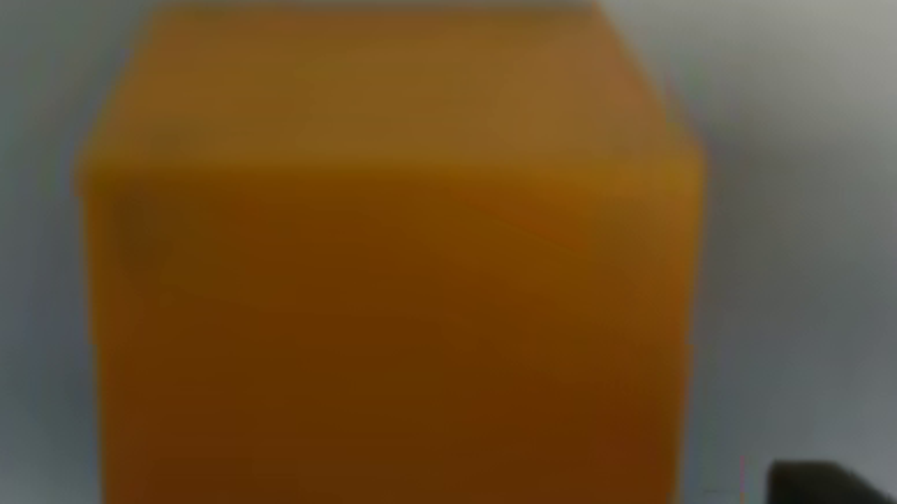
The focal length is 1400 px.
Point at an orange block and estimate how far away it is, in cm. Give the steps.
Location: (391, 239)
Edges: (96, 333), (686, 338)
Span in pixels = √((686 − 96)² + (338 − 333)²) = 590 px
Actual span ≈ 4.4 cm
Depth = focal length × actual span / span in pixels = 1400 × 4.4 / 590 = 10.4 cm
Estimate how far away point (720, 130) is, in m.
0.140
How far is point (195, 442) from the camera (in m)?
0.108
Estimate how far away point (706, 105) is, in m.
0.139
